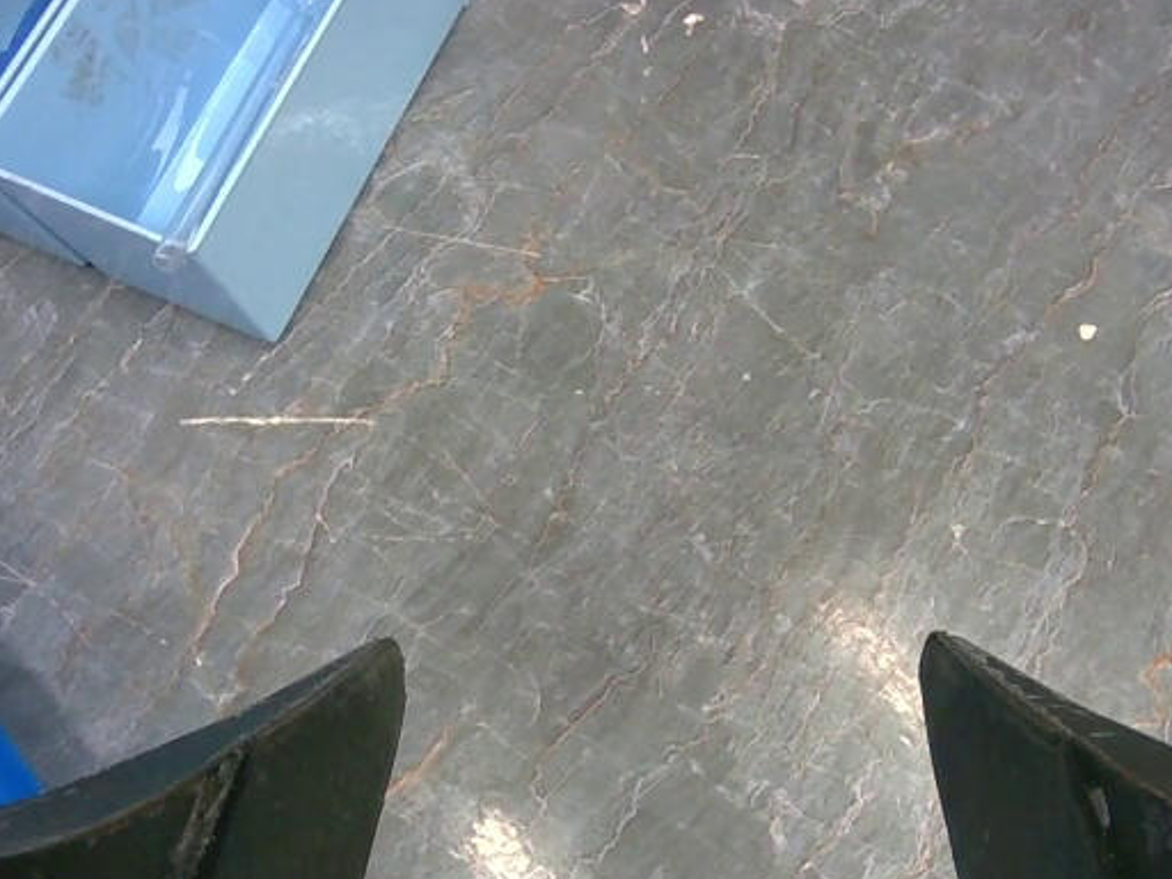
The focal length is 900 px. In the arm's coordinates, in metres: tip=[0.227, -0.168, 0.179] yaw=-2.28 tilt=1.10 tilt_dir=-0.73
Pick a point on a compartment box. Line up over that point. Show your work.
Compartment box: pixel (193, 136)
Spot straight below the gripper: (652, 707)
Offset right in the picture: about -0.174 m
Offset up in the picture: about 0.212 m
Picture right, in the arm's axes = (cos(yaw), sin(yaw)) = (cos(-2.28), sin(-2.28)) = (-0.651, -0.759)
Picture up, in the arm's axes = (-sin(yaw), cos(yaw)) = (0.759, -0.651)
Move = offset right * picture right + offset up * picture up = -0.174 * (-0.651, -0.759) + 0.212 * (0.759, -0.651) = (0.274, -0.006) m
Goal = tip + move = (0.227, -0.168) + (0.274, -0.006) = (0.501, -0.174) m
Distance to move = sqrt(0.274^2 + (-0.006)^2) = 0.274 m
Lined up to begin with (within 0.02 m)? 0.274 >= 0.02, so no
